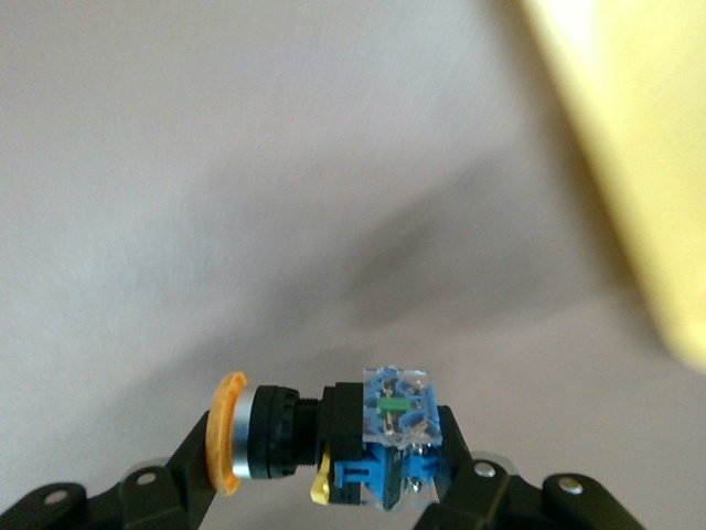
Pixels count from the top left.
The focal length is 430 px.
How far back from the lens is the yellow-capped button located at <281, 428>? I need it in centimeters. about 12.9 centimeters
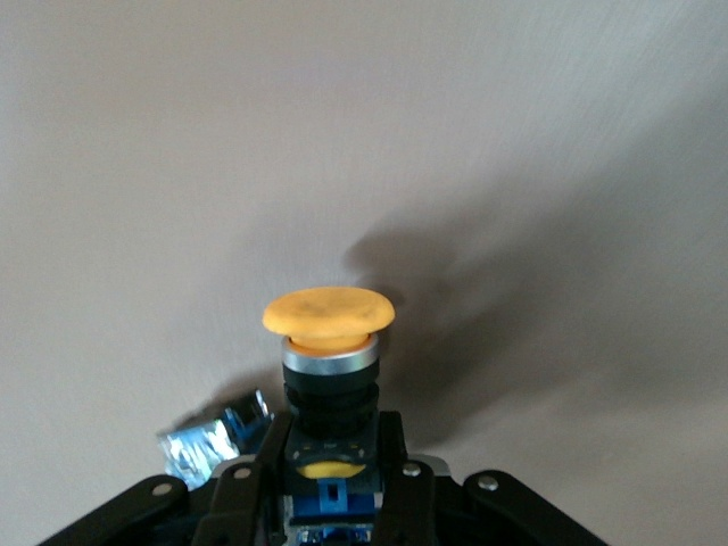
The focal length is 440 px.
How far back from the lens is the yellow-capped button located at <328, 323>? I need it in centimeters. about 12.1 centimeters
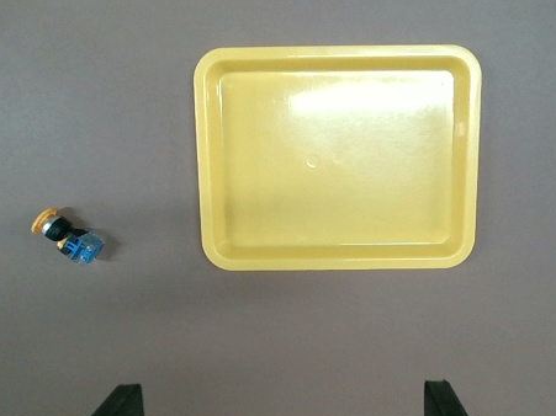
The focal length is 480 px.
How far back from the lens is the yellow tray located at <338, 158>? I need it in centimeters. about 58.8 centimeters
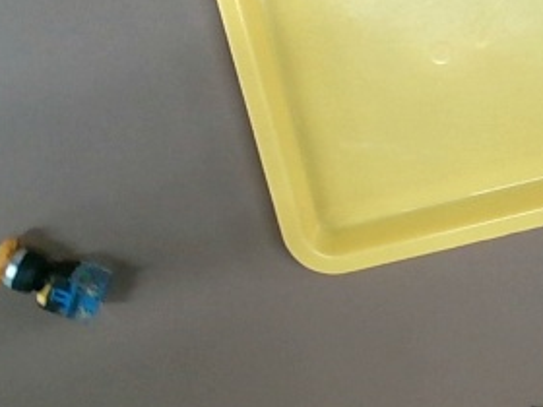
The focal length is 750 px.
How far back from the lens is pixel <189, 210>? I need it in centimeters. about 55.4 centimeters
